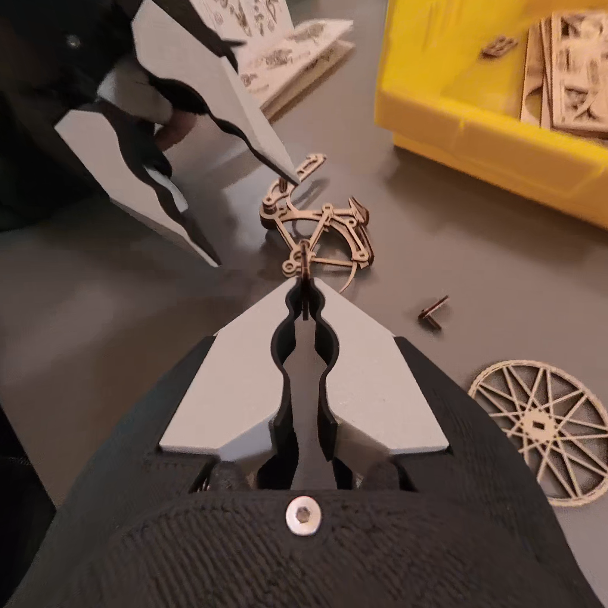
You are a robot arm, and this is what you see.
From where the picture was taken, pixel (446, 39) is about 23.1 centimeters away.
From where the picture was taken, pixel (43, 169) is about 24.4 centimeters away.
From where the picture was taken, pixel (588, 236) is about 19.3 centimeters away.
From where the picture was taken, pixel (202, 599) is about 4.1 centimeters away.
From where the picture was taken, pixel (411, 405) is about 7.3 centimeters away.
